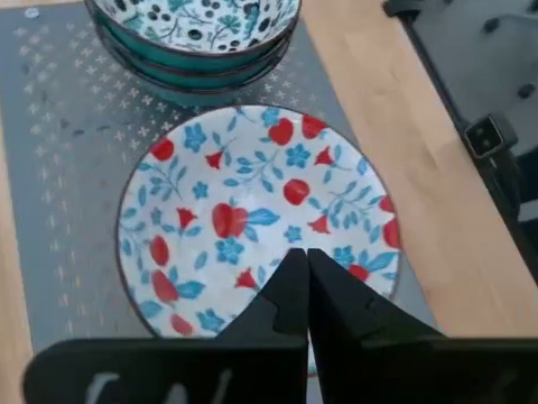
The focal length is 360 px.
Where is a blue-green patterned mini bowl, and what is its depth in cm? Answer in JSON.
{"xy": [196, 35], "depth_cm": 23.4}
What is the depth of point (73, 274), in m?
0.21
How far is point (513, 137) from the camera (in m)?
0.44
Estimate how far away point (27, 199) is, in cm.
21.6
